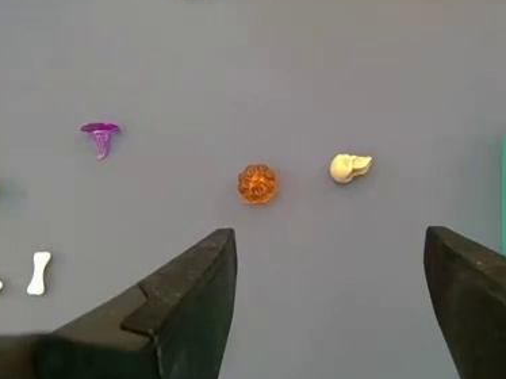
Input: If the orange pumpkin-like bead at (256,183) and the purple trinket were packed into a tray keeping their left-to-right order from the photo, which end would the purple trinket go in, right or left?
Output: Left.
Input: If the arm adds an item to the left end of the row formed by the orange pumpkin-like bead at (256,183) and the purple trinket, which one does it go next to, the purple trinket or the orange pumpkin-like bead at (256,183)?
Output: The purple trinket.
